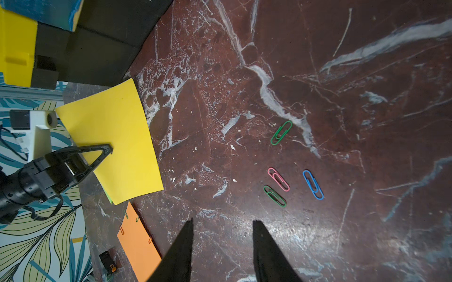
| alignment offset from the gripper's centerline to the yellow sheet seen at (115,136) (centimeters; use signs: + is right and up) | [-22.6, -5.6] |
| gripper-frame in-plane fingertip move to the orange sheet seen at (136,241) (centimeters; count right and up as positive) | [-20.2, -28.1] |
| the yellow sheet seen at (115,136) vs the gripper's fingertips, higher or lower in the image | higher |
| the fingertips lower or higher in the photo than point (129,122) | lower |
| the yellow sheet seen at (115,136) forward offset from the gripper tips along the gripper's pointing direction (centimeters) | 23.4 |
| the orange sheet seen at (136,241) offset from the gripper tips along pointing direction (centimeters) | 16.8 |
